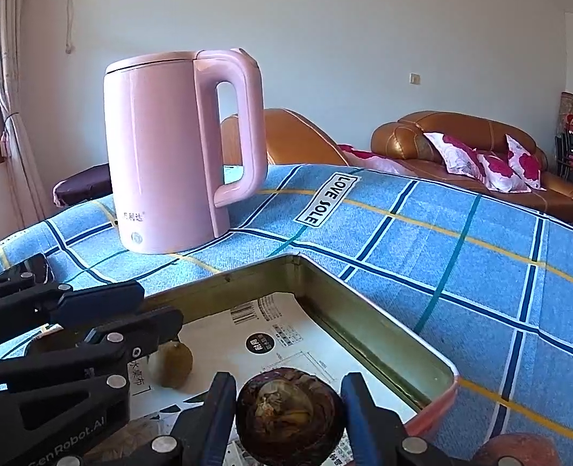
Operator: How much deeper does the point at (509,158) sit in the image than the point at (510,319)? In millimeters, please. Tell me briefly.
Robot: Approximately 2102 millimeters.
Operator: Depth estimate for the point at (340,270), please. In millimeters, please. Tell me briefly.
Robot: Roughly 288 millimeters from the viewpoint.
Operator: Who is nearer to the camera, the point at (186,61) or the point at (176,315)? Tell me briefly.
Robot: It's the point at (176,315).
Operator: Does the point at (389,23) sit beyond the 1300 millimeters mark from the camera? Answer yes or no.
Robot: yes
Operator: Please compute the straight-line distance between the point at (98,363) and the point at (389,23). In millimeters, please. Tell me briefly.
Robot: They're about 2808 millimeters apart.
